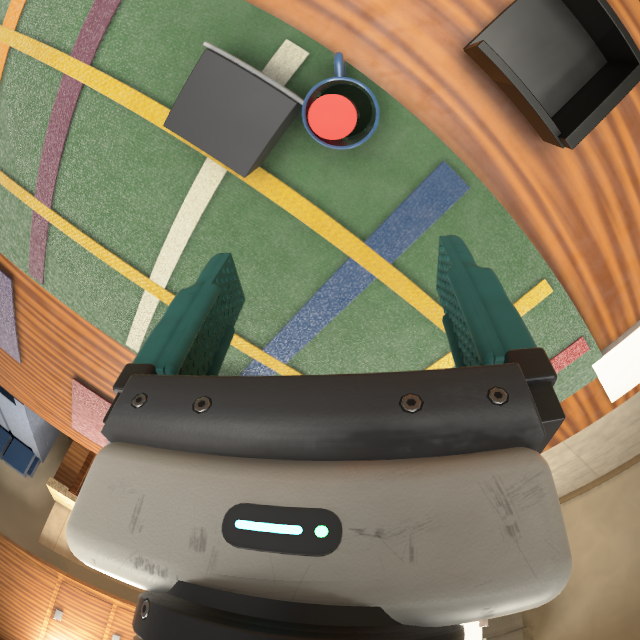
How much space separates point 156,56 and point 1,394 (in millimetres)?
2626

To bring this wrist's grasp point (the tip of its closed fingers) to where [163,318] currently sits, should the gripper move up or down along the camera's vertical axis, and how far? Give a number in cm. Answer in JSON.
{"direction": "down", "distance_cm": 2.3}

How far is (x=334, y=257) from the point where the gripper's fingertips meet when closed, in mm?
401

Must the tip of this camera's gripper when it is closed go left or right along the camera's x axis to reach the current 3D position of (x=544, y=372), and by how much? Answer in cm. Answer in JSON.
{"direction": "right", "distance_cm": 4.9}

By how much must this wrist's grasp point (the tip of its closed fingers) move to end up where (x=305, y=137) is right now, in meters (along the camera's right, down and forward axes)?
(-0.028, -0.237, 0.275)

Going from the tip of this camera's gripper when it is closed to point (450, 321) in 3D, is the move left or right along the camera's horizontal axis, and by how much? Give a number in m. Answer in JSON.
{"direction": "right", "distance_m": 0.045}

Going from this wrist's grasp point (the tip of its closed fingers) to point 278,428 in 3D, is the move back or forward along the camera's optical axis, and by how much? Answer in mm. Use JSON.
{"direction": "back", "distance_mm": 91}

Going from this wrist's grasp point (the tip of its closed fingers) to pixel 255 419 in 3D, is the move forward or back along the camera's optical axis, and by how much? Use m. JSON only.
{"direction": "back", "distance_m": 0.089}

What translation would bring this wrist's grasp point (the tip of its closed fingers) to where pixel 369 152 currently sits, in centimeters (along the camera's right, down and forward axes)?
(6.4, -21.5, 27.9)

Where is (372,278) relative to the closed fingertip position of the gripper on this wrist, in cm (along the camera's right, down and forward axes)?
(8.2, -4.6, 40.2)

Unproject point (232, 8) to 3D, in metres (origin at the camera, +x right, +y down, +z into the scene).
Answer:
(-0.121, -0.431, 0.305)

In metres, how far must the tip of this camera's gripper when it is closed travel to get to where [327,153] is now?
0.359

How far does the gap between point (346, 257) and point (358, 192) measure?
0.114 m

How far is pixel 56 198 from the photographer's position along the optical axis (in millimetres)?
508

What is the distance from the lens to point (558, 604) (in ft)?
6.692

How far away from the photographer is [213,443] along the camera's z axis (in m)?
0.059

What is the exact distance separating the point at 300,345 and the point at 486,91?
565 millimetres

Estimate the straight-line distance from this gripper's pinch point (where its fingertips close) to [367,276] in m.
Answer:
0.411

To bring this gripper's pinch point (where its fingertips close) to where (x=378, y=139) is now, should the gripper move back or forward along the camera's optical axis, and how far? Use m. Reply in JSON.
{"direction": "forward", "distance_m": 0.265}

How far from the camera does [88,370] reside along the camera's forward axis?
892 millimetres
